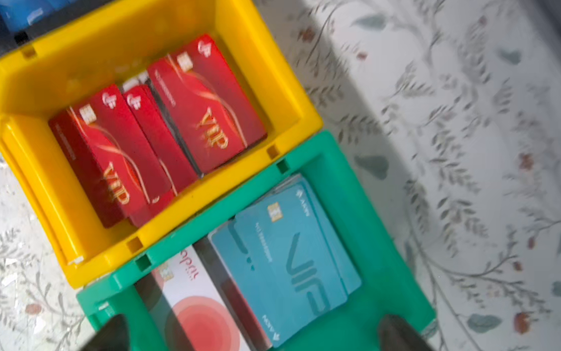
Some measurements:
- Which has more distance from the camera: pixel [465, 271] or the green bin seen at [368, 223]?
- Pixel [465, 271]
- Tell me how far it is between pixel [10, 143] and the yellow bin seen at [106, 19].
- 3.9 inches
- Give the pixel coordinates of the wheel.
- I'd need a view that shows the wheel, and this one doesn't.
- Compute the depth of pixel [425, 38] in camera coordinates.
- 11.9 inches
